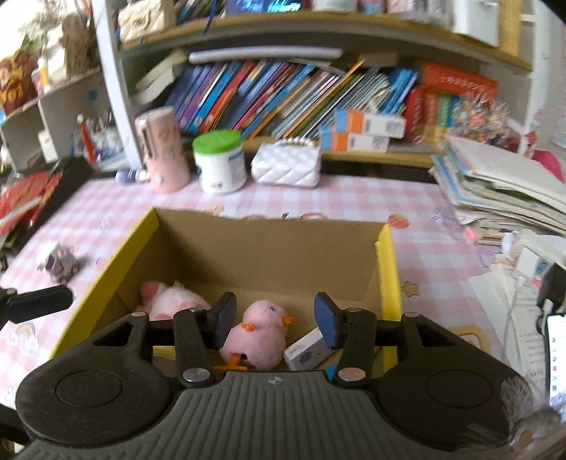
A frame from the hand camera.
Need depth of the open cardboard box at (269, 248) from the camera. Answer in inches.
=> 10.2 in
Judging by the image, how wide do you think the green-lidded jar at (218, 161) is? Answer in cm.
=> 9.0 cm
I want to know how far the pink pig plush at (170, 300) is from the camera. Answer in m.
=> 0.229 m
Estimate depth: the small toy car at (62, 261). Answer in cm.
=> 33.0 cm
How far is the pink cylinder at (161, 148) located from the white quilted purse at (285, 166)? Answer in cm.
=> 24.0 cm
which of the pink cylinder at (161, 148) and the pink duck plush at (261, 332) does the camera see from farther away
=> the pink cylinder
